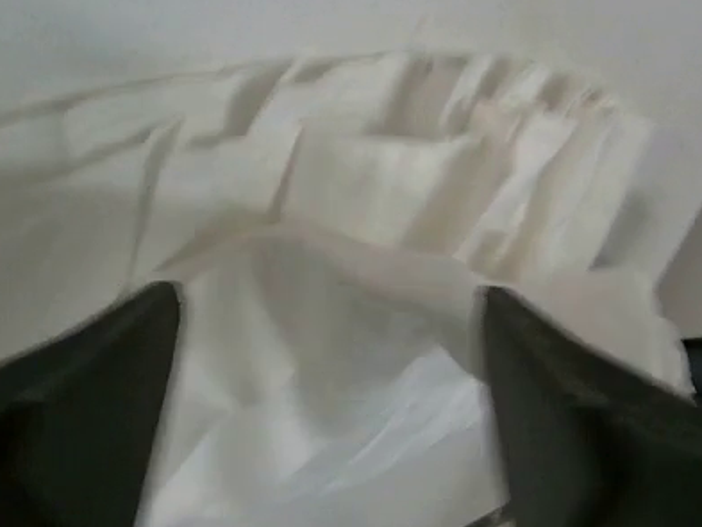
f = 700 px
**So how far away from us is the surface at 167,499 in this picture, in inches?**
10.0 inches

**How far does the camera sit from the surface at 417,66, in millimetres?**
251 millimetres

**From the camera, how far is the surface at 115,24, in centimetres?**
16.0 centimetres

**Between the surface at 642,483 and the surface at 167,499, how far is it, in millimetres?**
220 millimetres

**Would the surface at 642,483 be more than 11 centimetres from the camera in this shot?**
No

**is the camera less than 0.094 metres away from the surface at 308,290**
No

